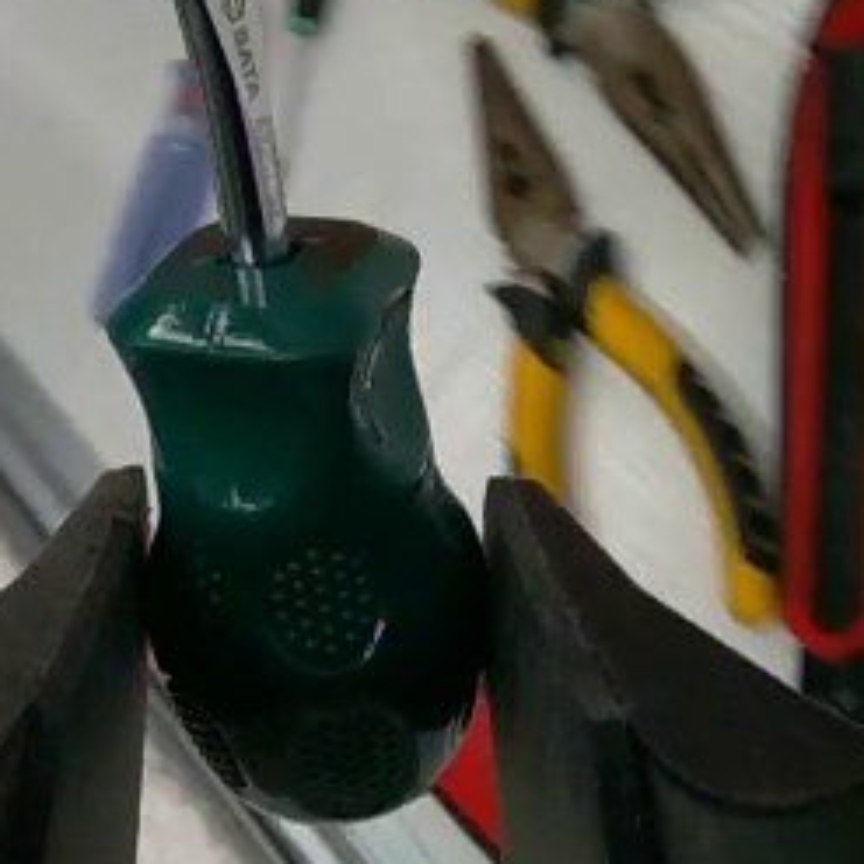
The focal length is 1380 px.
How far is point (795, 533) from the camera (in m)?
0.285
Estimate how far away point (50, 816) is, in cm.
8.2
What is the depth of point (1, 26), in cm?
46.5
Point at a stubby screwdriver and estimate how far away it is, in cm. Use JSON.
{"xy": [292, 564], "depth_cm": 12.0}
